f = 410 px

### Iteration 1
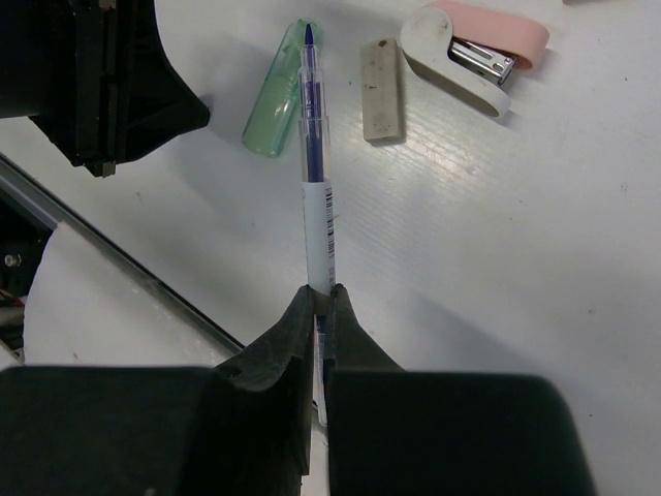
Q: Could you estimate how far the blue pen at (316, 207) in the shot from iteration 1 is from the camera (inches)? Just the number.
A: 5.1
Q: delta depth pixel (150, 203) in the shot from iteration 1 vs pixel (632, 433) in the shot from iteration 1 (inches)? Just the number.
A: 4.1

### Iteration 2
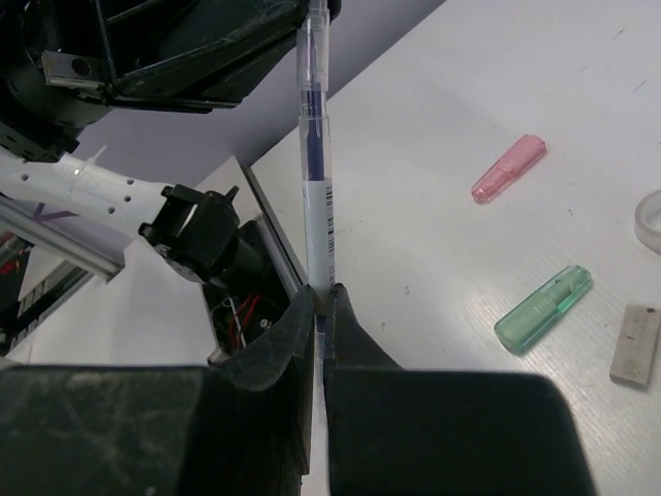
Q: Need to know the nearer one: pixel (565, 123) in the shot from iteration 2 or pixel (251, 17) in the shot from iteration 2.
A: pixel (251, 17) in the shot from iteration 2

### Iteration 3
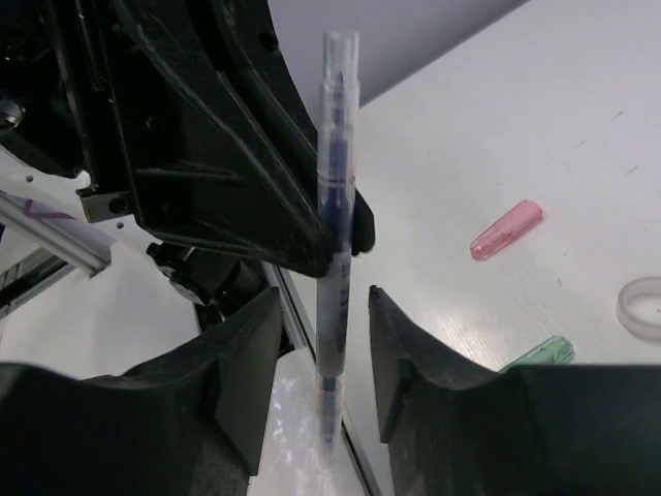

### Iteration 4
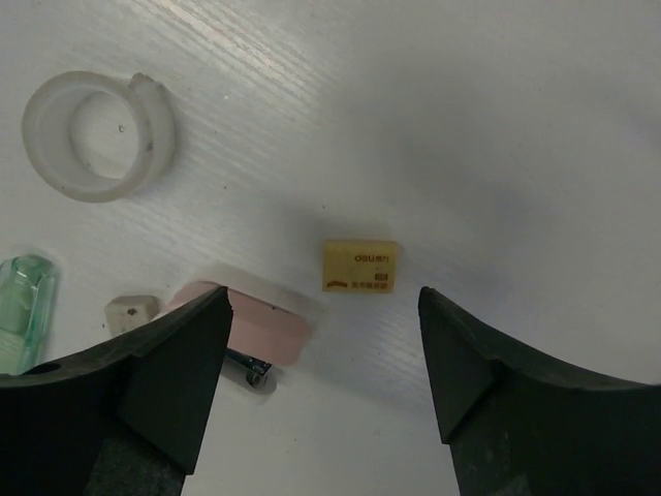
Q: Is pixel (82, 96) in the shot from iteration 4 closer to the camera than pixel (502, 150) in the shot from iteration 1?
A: yes
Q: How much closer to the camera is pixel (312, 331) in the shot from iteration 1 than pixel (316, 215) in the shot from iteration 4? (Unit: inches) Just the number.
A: 3.2
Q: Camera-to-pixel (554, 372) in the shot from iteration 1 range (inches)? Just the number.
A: 8.2
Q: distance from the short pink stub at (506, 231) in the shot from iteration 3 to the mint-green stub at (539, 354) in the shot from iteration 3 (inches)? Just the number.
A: 5.3
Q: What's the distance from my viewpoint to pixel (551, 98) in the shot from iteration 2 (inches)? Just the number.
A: 16.8
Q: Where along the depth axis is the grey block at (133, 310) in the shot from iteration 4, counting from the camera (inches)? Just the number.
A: 7.5
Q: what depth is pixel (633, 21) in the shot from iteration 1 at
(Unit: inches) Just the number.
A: 7.4
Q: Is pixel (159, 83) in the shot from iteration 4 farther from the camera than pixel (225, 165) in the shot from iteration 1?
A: no
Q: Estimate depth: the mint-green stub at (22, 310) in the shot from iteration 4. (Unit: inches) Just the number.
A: 7.5
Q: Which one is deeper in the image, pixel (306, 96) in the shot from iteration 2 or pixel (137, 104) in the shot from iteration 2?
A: pixel (137, 104) in the shot from iteration 2
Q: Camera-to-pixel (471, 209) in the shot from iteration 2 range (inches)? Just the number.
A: 16.0
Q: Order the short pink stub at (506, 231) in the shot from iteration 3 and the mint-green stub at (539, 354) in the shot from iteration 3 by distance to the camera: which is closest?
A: mint-green stub
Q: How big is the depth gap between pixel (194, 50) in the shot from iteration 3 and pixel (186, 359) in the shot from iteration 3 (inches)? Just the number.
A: 1.5
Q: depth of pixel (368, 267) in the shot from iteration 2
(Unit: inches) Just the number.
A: 17.1
